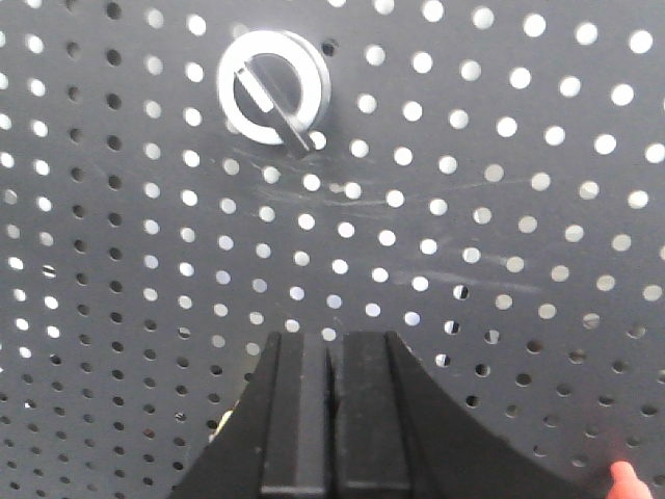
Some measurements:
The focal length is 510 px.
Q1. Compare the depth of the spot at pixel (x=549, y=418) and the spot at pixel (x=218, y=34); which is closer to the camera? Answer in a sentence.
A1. Pretty sure it's the spot at pixel (x=218, y=34).

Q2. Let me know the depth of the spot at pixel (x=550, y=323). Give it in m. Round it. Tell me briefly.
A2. About 0.21m.

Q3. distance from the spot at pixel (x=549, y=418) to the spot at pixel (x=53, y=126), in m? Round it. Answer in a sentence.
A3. That's roughly 0.24m.

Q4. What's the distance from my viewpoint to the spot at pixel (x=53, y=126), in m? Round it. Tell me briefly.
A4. Roughly 0.21m from the viewpoint.

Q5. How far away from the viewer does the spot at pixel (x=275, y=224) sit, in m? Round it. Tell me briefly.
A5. Looks like 0.21m.

